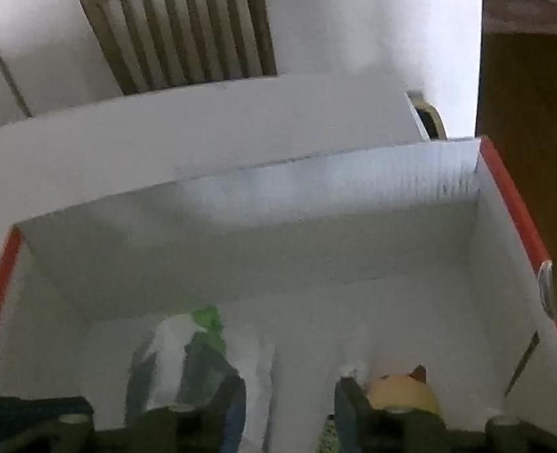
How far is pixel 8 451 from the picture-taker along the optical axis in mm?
71

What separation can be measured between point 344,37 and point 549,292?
1079mm

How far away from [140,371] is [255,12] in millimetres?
927

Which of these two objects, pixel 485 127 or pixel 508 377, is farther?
pixel 485 127

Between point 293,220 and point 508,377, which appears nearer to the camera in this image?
point 508,377

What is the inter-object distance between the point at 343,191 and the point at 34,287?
7.44 inches

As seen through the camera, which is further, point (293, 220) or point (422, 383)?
point (293, 220)

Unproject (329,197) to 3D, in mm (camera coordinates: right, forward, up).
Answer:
(27, 265, 16)

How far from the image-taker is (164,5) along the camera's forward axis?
3.537 feet

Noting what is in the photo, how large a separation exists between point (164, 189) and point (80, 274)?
0.090 metres

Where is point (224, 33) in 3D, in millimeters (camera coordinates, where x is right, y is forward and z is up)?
(-126, 1097, 455)

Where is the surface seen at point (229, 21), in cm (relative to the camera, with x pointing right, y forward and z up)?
(-11.4, 107.4, 47.6)

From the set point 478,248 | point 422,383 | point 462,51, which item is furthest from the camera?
point 462,51

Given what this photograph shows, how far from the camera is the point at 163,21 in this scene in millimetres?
1103

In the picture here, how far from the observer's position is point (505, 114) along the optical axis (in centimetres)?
158.2

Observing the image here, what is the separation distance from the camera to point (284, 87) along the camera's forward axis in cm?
50.2

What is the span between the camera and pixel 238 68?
1160mm

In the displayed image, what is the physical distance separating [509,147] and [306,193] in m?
1.427

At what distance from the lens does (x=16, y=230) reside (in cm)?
26.3

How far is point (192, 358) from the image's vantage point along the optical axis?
24.4cm

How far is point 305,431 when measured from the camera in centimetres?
25.4

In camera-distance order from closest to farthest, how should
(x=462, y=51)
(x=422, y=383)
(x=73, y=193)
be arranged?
1. (x=422, y=383)
2. (x=73, y=193)
3. (x=462, y=51)

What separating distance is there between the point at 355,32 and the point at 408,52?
0.466 feet
